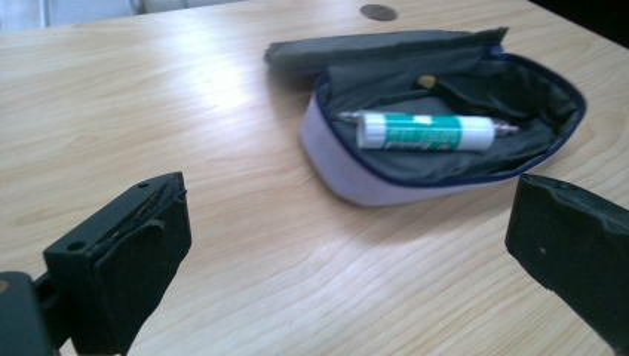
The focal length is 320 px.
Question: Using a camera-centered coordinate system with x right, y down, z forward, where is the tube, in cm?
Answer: (7.9, -3.2, 22.7)

